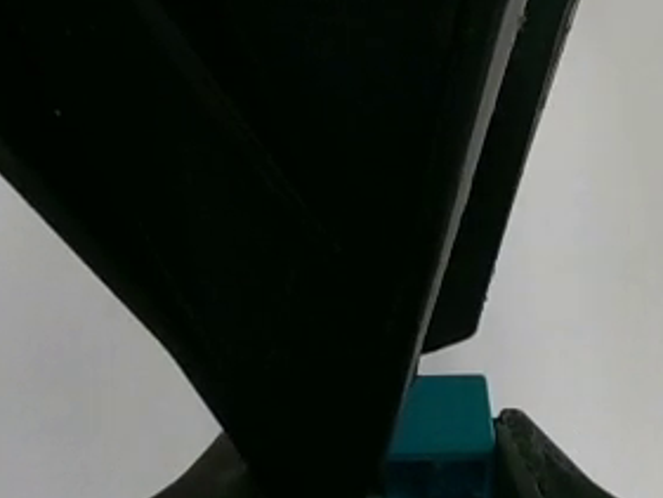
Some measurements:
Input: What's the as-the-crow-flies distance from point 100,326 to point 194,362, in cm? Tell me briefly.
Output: Just about 28.1 cm.
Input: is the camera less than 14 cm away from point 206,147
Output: Yes
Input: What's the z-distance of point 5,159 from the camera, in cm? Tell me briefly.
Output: Maybe 9.4 cm.
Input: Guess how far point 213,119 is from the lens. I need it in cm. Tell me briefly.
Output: 9.4 cm.
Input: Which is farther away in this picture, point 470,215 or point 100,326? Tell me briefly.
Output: Looks like point 100,326.
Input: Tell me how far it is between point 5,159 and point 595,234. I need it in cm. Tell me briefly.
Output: About 31.1 cm, straight-line.
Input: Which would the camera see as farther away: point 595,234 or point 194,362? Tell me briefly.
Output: I'd go with point 595,234.
